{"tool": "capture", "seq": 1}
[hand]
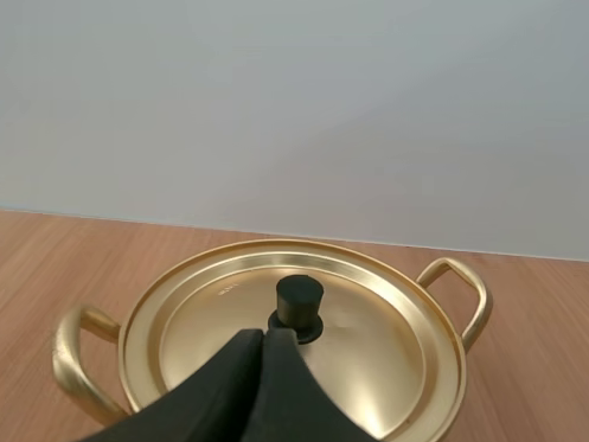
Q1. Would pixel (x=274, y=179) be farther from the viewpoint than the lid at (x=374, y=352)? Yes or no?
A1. yes

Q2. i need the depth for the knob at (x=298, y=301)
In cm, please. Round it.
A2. The camera is 21 cm from the knob at (x=298, y=301).

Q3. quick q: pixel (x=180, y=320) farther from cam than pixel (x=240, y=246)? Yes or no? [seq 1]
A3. no

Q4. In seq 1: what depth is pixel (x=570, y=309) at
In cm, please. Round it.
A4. About 38 cm.

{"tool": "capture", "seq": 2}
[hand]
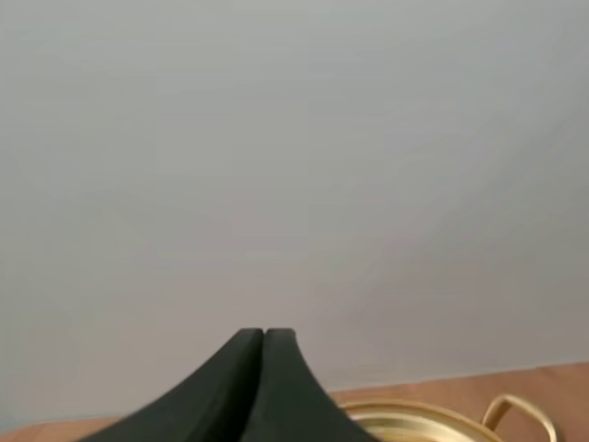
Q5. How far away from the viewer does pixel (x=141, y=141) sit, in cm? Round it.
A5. 39 cm, roughly.

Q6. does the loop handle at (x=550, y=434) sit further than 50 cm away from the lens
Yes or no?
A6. no

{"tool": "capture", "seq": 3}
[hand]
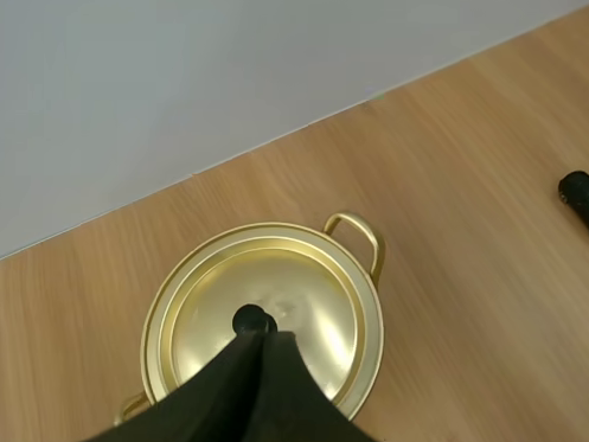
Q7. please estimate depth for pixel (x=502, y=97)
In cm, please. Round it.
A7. It's about 46 cm away.

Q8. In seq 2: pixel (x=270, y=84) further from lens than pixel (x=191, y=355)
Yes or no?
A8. no

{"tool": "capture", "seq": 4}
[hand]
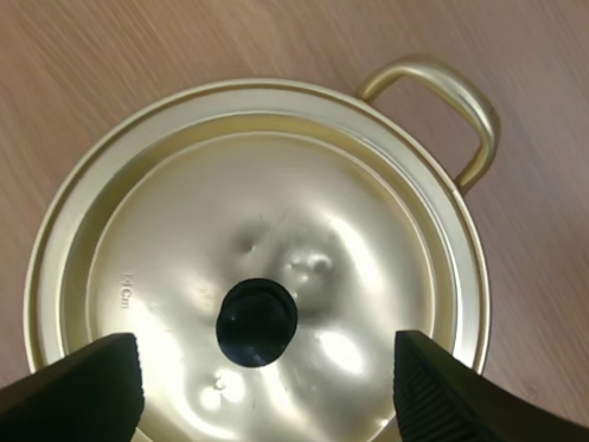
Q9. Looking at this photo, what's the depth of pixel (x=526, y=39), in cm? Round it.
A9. 24 cm.

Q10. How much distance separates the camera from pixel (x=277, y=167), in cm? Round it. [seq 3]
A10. About 47 cm from the camera.

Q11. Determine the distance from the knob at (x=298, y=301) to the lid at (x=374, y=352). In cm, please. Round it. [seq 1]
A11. ~5 cm

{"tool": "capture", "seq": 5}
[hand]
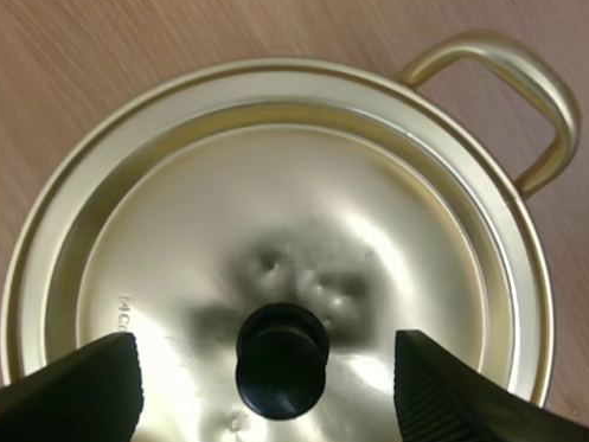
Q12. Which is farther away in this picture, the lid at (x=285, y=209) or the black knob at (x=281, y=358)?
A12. The lid is the more distant one.

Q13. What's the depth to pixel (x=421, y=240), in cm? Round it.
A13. 15 cm from the camera.

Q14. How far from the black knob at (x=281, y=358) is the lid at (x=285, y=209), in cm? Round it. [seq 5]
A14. Straight line: 5 cm.

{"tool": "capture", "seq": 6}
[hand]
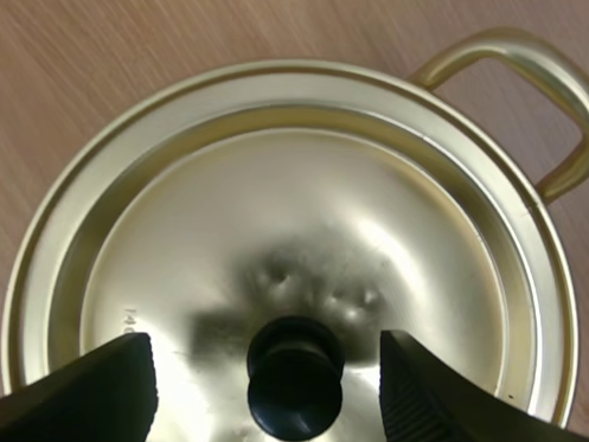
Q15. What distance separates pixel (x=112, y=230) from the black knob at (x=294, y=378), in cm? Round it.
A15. Somewhere around 7 cm.

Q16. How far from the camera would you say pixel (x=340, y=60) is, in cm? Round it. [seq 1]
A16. I'd estimate 36 cm.

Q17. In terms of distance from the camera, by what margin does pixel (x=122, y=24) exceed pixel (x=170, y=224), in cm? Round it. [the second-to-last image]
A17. Just about 6 cm.

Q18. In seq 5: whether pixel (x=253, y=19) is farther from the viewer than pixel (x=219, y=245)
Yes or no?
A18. yes

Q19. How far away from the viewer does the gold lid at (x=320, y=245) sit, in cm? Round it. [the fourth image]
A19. The depth is 17 cm.

